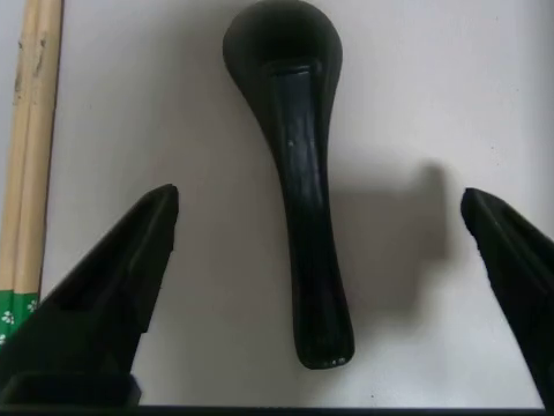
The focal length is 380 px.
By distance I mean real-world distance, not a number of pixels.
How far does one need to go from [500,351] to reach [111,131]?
187 mm

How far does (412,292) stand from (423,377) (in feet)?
0.12

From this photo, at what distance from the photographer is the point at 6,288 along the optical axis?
0.15 meters

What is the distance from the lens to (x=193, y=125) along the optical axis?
15.9 centimetres

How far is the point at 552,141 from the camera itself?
15.2 centimetres

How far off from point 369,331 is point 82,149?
5.58 inches

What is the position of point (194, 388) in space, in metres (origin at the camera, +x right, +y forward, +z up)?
(-0.034, 0.156, -0.074)

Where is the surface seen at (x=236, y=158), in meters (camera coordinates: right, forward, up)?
(-0.017, 0.157, 0.020)

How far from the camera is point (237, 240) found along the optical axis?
0.512 ft

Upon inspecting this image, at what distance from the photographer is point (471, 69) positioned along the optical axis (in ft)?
0.50

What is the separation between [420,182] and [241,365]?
0.346 feet

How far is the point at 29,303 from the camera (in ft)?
0.48

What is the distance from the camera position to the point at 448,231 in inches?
5.99

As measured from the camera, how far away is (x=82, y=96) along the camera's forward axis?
0.16m

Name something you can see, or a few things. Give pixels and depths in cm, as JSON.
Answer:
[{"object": "black spoon", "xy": [297, 173], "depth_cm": 13.9}]
